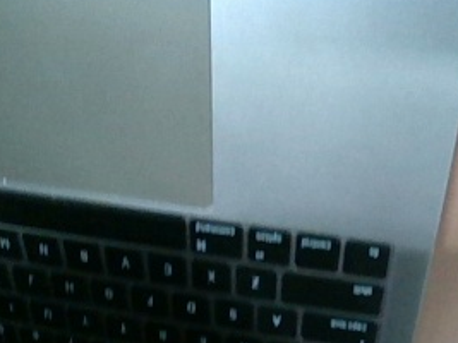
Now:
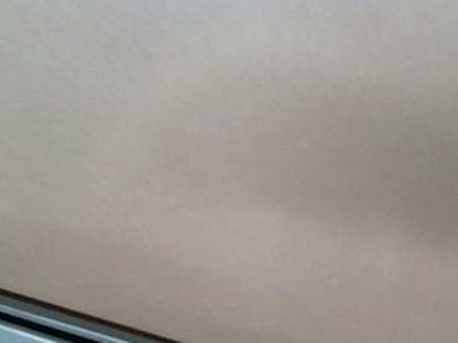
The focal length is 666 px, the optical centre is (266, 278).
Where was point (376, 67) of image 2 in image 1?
out of view
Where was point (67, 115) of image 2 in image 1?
out of view
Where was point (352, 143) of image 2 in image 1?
out of view
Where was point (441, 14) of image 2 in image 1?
out of view
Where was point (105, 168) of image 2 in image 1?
out of view
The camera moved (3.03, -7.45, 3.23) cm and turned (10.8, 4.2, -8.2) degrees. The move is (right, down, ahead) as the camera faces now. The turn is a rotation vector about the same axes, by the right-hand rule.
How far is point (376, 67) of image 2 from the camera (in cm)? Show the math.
Match in image 1: out of view, so can't triangulate
Estimated depth ≈ 15.2 cm
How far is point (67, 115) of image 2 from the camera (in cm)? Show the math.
Match in image 1: out of view, so can't triangulate
Estimated depth ≈ 17.2 cm
